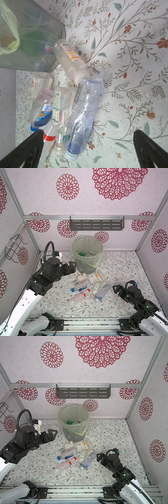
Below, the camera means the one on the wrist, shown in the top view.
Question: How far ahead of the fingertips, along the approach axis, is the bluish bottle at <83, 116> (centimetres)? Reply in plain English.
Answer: Measured along the approach axis, the fingertips are short of the bluish bottle at <83, 116> by 8.2 cm.

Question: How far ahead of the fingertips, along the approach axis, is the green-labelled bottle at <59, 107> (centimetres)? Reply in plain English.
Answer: Measured along the approach axis, the fingertips are short of the green-labelled bottle at <59, 107> by 11.8 cm.

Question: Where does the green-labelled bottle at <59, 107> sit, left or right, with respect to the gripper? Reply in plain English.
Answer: The side of the gripper that the green-labelled bottle at <59, 107> is on is the left.

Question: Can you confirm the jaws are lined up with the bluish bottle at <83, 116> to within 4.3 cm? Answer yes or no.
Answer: no

